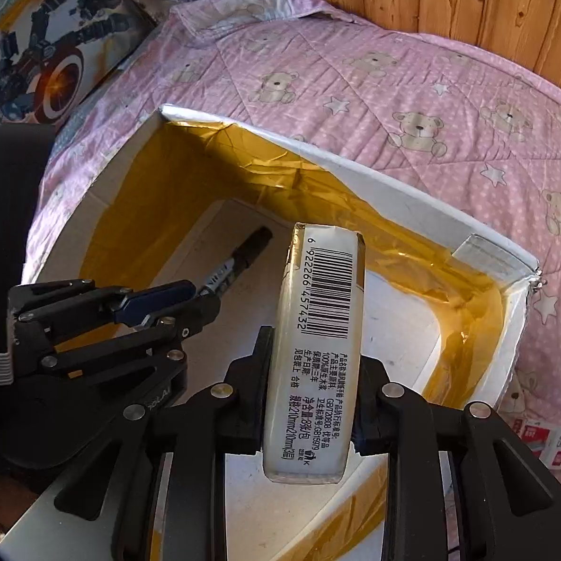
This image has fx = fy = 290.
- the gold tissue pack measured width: 25 millimetres
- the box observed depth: 98 millimetres
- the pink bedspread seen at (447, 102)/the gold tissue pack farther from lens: the pink bedspread
